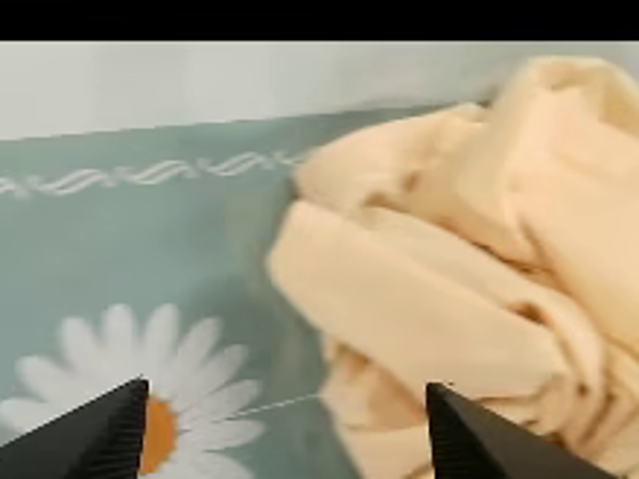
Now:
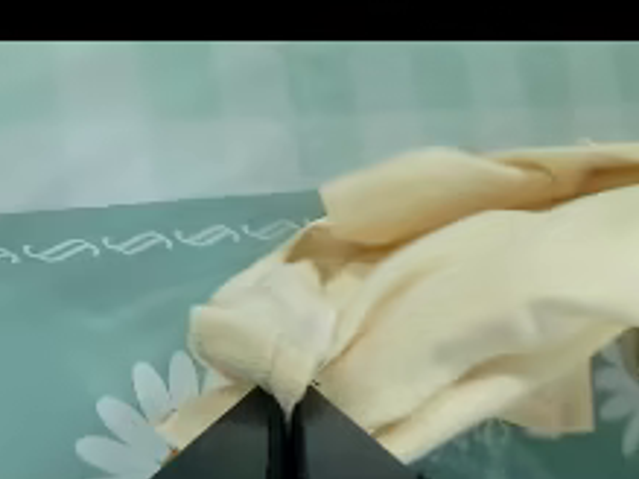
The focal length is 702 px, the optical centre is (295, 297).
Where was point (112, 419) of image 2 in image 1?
[38, 382]
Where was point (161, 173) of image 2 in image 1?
[89, 97]
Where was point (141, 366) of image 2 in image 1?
[70, 324]
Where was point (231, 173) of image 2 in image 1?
[174, 96]
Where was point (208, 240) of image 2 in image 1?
[147, 178]
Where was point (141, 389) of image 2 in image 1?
[71, 349]
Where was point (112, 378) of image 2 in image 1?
[37, 338]
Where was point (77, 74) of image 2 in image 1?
out of view
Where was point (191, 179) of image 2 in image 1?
[125, 104]
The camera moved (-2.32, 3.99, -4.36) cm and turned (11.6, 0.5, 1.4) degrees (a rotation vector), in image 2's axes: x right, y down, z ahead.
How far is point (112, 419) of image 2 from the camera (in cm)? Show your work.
Match in image 1: (38, 382)
Lens distortion: small
With the camera's turn undone = (38, 382) rotated by (-11.6, -0.5, -1.4) degrees = (23, 539)
Parallax in y = 539 - 419 = 120 px
Pixels from centre = 539 - 297 = 242 px
Depth = (focal length * move down - pixels from centre * move ahead) / parallax = (702 * 3.99 - 242 * (-4.36)) / 120 = (2800.98 - (-1055.12)) / 120 = 3856.1 / 120 = 32.1 cm
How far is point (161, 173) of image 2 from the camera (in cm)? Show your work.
Match in image 1: (89, 97)
Lens distortion: small
With the camera's turn undone = (89, 97) rotated by (-11.6, -0.5, -1.4) degrees = (87, 249)
Parallax in y = 249 - 173 = 76 px
Pixels from centre = 249 - 297 = -48 px
Depth = (focal length * move down - pixels from centre * move ahead) / parallax = (702 * 3.99 - (-48) * (-4.36)) / 76 = (2800.98 - 209.28) / 76 = 2591.7 / 76 = 34.1 cm
